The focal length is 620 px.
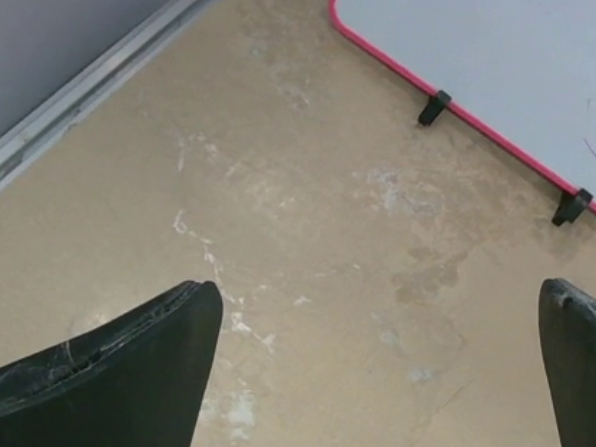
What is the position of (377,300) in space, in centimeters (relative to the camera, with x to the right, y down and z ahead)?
(6.4, 6.0, 48.6)

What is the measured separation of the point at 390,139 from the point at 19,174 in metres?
0.28

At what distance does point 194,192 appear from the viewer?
493 millimetres

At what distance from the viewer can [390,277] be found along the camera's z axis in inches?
19.44

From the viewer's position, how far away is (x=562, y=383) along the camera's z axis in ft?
0.40

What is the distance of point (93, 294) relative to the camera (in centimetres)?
46.2

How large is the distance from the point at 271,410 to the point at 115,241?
0.17 meters

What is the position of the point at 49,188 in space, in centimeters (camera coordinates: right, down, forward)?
(-17.5, -2.6, 47.8)

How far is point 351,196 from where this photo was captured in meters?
0.51

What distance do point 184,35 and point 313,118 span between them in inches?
5.02

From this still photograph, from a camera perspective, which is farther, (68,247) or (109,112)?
(109,112)

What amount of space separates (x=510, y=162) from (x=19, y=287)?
15.78 inches

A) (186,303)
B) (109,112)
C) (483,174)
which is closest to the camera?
(186,303)

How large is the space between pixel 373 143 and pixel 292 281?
0.14m

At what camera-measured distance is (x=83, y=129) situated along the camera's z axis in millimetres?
494

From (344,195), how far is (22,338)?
0.809 feet

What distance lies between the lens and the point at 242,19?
545 mm

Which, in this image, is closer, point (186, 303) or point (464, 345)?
point (186, 303)

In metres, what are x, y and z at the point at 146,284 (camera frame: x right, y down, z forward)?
(-0.105, 0.043, 0.468)

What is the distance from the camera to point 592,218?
0.54 metres

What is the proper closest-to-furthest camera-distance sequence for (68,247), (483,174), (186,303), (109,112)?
(186,303) → (68,247) → (109,112) → (483,174)

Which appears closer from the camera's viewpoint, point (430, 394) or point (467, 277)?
point (430, 394)

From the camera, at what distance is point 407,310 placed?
0.49 meters
